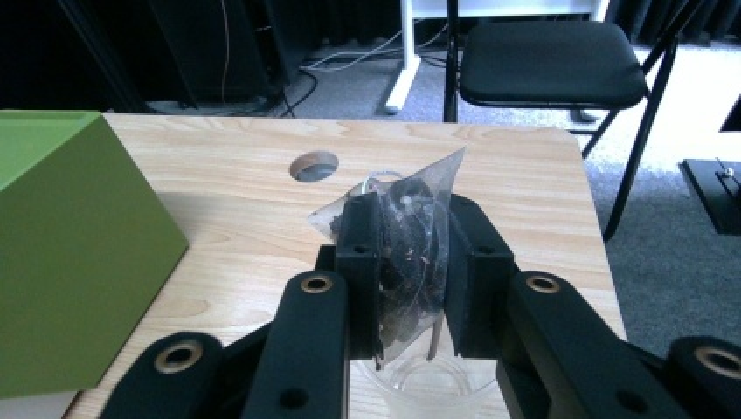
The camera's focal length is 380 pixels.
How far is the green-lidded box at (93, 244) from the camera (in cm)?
23.7
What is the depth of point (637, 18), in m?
1.748
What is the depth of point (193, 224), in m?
0.341
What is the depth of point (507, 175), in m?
0.338
